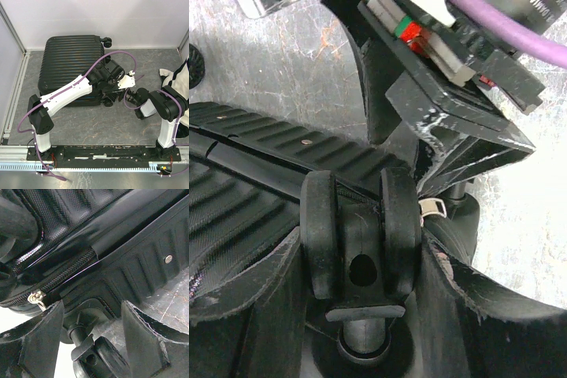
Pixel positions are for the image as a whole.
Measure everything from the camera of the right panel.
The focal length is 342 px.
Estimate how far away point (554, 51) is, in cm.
11.8
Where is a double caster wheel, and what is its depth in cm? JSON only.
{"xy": [399, 225], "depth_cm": 12.1}
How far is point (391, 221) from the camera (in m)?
0.122
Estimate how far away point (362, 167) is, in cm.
26.6
